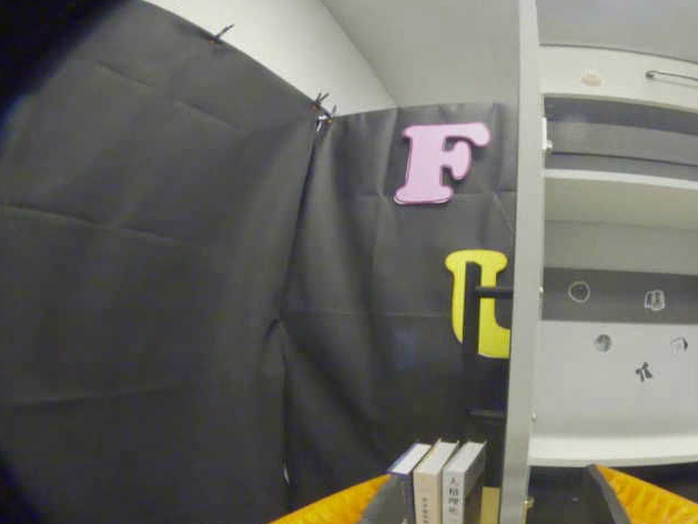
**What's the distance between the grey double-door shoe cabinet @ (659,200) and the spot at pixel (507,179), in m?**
Somewhere around 0.504 m.

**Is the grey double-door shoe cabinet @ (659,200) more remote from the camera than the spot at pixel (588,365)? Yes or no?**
no

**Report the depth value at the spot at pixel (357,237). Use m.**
0.954 m from the camera.

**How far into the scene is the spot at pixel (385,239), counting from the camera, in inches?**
Approximately 35.9 in.

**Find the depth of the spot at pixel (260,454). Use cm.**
Somewhere near 89.1 cm.

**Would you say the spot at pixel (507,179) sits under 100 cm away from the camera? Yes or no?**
yes

